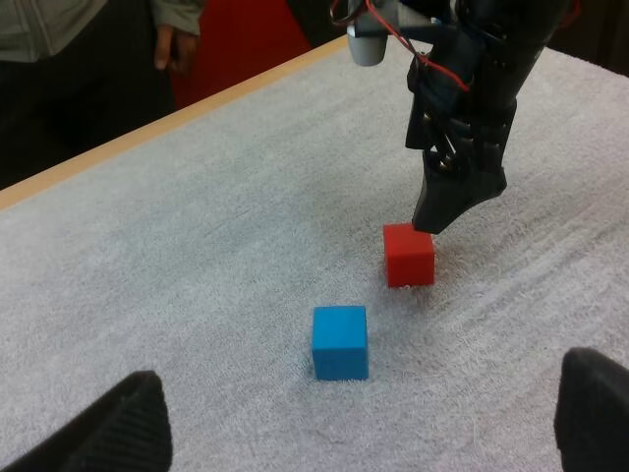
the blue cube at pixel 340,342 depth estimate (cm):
42.3
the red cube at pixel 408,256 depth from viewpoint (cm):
48.5
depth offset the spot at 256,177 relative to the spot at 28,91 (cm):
-11.1
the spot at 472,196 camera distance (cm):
40.4
